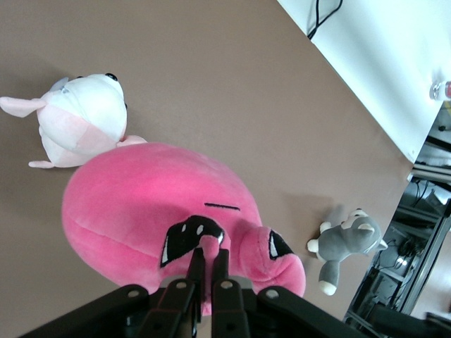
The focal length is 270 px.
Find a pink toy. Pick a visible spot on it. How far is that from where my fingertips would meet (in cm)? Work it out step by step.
Where the fingertips would meet: at (210, 275), depth ≈ 16.4 cm
Pink toy: at (149, 202), depth ≈ 19.6 cm
Forward = object depth − fingertip depth = 19.6 − 16.4 = 3.2 cm
Right of the fingertips ≈ -4.6 cm
Down from the fingertips ≈ -4.0 cm
Distance = √(forward² + right² + down²) = √(3.2² + (-4.6)² + (-4.0)²) = 6.9 cm
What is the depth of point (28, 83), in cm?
41.6
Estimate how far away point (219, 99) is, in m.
0.590
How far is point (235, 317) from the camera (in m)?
0.090
